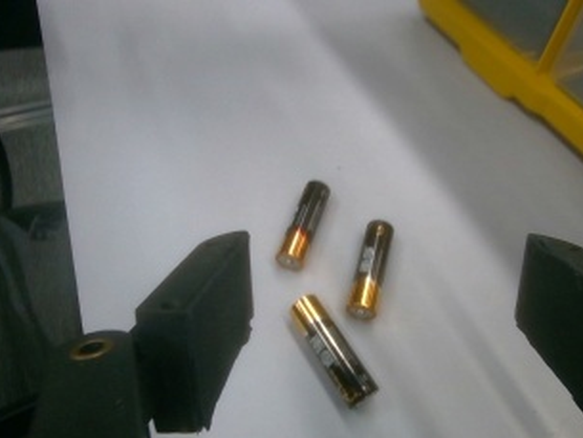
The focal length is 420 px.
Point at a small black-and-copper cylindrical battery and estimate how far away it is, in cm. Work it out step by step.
Pixel: (352, 379)
Edge pixels: (297, 301), (364, 399)
Span in pixels = √((364 − 297)² + (399 − 301)²) = 119 px
Actual span ≈ 4.9 cm
Distance from the camera = focal length × actual span ÷ span in pixels = 420 × 4.9 ÷ 119 = 17.3 cm
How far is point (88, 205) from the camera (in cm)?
21.2
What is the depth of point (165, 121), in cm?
25.4
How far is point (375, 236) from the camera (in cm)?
19.9
